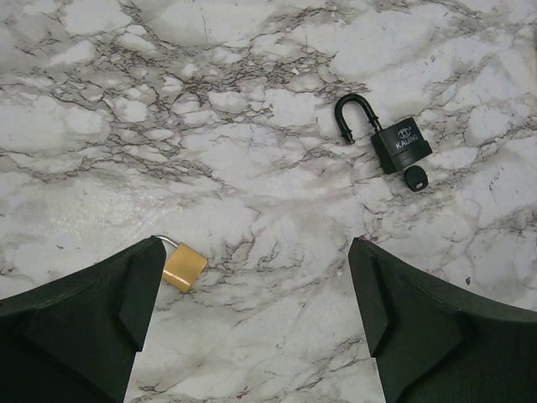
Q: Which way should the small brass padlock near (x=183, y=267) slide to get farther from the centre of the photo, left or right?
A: Left
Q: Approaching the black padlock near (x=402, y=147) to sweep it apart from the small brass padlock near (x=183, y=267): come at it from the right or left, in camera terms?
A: Left
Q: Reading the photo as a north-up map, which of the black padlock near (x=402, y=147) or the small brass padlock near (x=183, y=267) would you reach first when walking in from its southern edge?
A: The small brass padlock
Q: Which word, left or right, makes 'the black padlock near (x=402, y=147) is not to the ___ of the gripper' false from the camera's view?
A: Right
